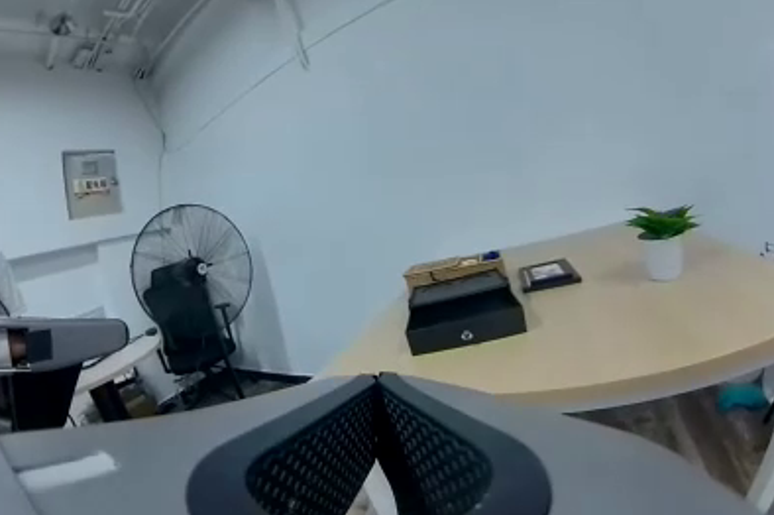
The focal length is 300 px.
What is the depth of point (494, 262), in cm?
81.3
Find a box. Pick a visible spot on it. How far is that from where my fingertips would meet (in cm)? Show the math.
Where the fingertips would meet: at (365, 374), depth: about 10.7 cm
Box: at (480, 313), depth: about 54.3 cm
Forward = object depth - fingertip depth = 54.3 - 10.7 = 43.6 cm
Right of the fingertips: about 19.2 cm
Down from the fingertips: about 9.8 cm
Straight-line distance = sqrt(forward^2 + right^2 + down^2) = sqrt(43.6^2 + 19.2^2 + 9.8^2) = 48.6 cm
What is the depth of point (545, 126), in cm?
113.3
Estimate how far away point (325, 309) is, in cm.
180.9
